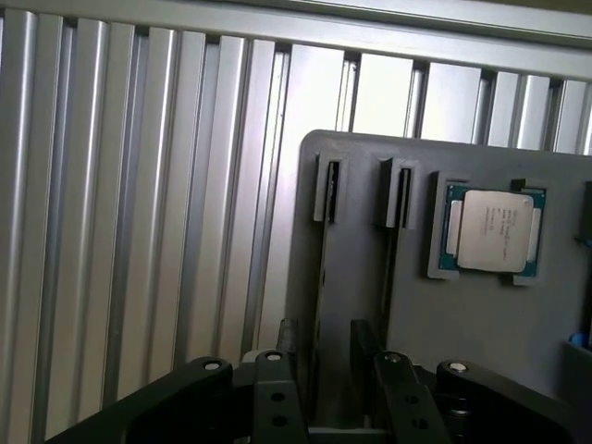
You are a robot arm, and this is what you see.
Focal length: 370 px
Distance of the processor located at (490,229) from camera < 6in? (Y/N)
N.

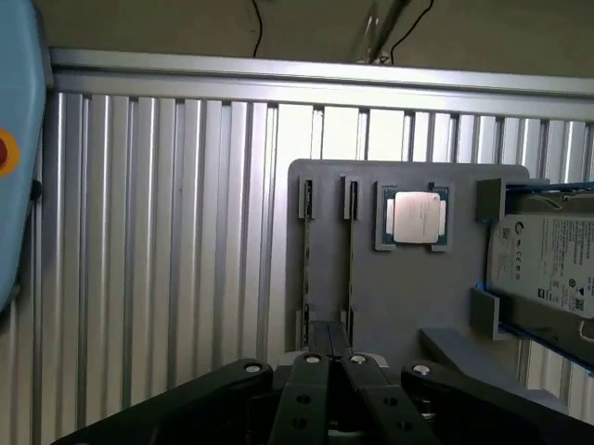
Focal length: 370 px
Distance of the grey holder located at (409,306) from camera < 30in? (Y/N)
Y.

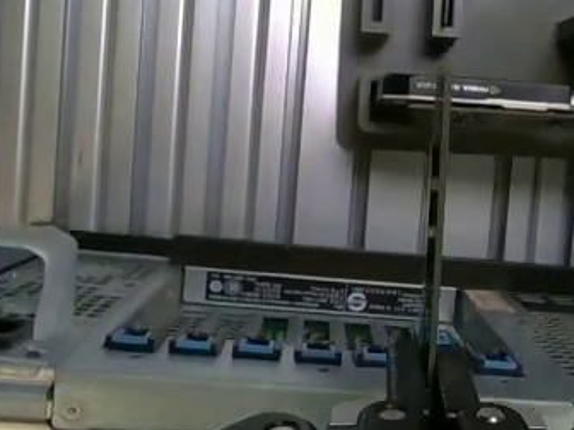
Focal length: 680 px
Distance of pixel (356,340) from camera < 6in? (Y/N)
N.

